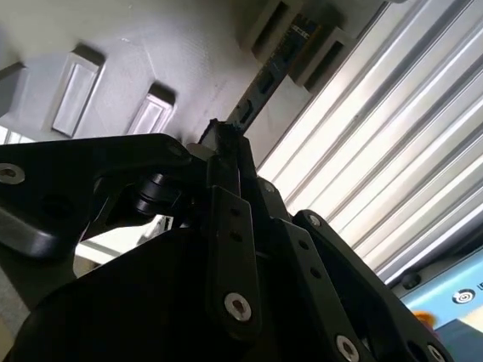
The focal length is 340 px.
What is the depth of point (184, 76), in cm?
20.3
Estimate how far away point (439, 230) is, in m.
0.279
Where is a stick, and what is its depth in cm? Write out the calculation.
Position in the image: (260, 93)
Opposite edges: (237, 128), (310, 20)
Span in the image = sqrt((310 - 237)**2 + (128 - 20)**2) = 130 px
Physical span ~ 5.6 cm
Depth = focal length * physical span / span in the image = 340 * 5.6 / 130 = 14.6 cm
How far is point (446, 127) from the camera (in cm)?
23.0
